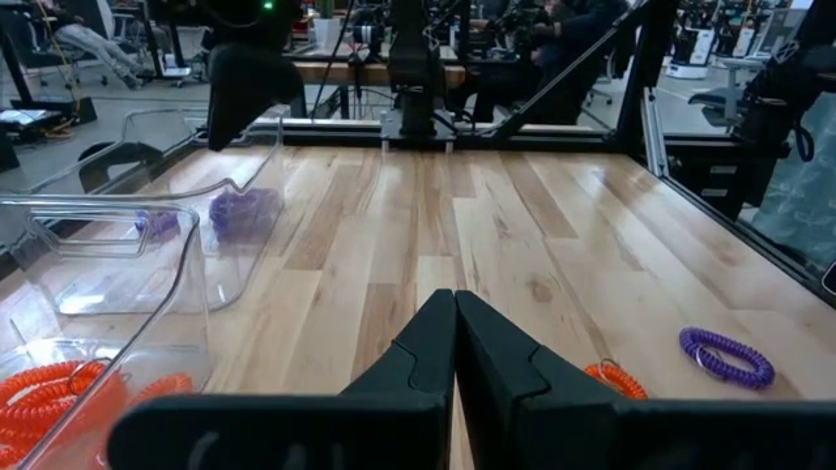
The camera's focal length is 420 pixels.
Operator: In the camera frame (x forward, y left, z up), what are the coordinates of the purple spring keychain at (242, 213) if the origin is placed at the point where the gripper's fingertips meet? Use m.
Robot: (0.271, 0.172, 0.043)
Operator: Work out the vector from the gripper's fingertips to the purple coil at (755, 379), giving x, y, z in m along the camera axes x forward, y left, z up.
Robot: (0.168, -0.212, -0.074)
